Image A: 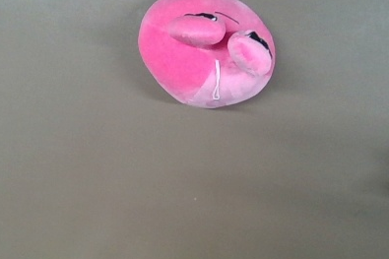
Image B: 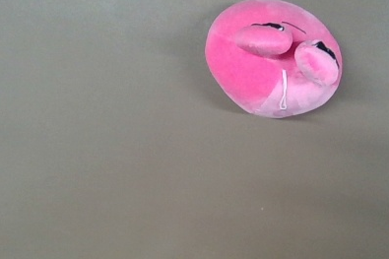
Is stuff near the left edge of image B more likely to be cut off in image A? Yes
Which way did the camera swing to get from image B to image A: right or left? Right
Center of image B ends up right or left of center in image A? Left
